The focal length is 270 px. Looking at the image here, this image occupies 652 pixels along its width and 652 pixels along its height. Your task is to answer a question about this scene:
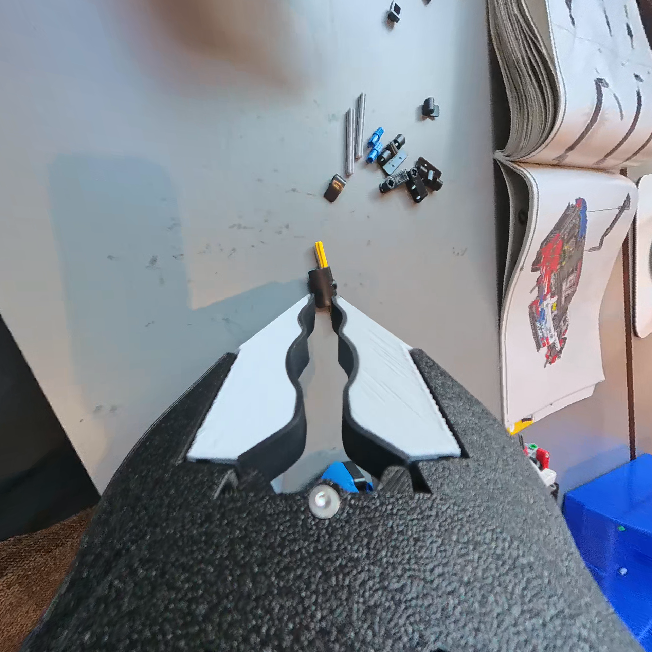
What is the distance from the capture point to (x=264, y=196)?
0.516 feet

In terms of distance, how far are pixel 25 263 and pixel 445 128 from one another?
27.1cm

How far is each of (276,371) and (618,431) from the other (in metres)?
0.561

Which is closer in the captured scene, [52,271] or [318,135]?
[52,271]

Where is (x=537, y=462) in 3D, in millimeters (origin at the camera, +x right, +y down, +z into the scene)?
(198, 128, 256)

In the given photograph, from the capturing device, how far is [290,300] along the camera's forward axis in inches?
6.65

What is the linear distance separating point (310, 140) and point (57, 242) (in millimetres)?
140

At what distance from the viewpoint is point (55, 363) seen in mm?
123

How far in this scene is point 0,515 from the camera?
0.622 ft

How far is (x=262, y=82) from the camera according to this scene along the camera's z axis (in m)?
0.152

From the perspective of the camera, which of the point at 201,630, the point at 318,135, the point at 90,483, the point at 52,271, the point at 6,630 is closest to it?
the point at 201,630

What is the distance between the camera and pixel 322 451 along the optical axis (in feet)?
0.612

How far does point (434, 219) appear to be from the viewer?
0.215 m

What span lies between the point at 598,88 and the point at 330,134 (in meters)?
0.221

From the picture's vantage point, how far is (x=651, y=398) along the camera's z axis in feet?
1.474

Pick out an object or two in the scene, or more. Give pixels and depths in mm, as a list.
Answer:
- yellow axle (321, 255): 169 mm

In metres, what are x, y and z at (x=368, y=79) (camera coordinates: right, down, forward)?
(0.028, -0.162, 0.180)

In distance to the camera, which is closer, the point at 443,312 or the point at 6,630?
the point at 443,312
